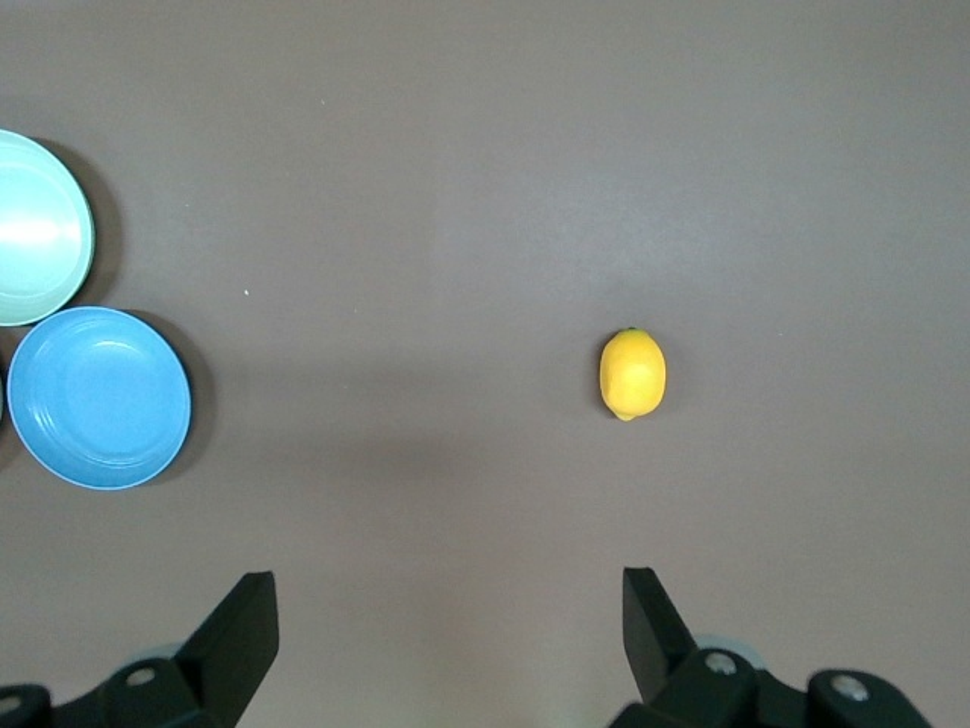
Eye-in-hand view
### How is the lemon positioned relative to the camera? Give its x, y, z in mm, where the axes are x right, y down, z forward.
(135, -3, 557)

